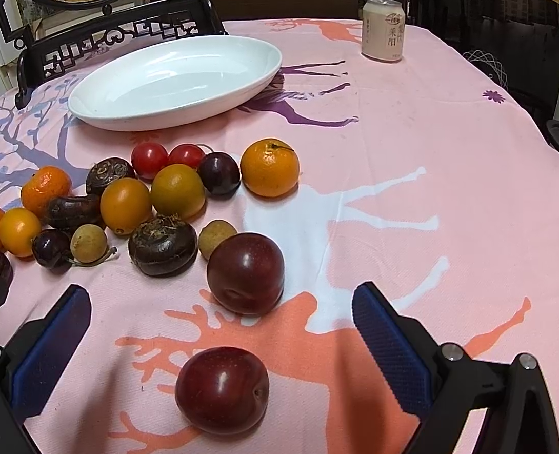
Give the depth of the spot at pixel x=108, y=246 relative to the camera.
Answer: 18.9 centimeters
camera to the spot at pixel x=204, y=279 distance pls
Answer: 17.6 centimeters
What's the z-distance of the spot at pixel x=213, y=149 from the camera?
Answer: 25.5 centimeters
Need to know how much deeper the spot at pixel x=452, y=268 is than the spot at pixel x=17, y=340.
Answer: 11.2 centimeters
Estimate the camera's range to the spot at pixel x=334, y=145.
Answer: 25.7 centimeters
The spot at pixel x=452, y=268 from the spot at pixel x=204, y=279, distance?
Answer: 15.0 centimeters
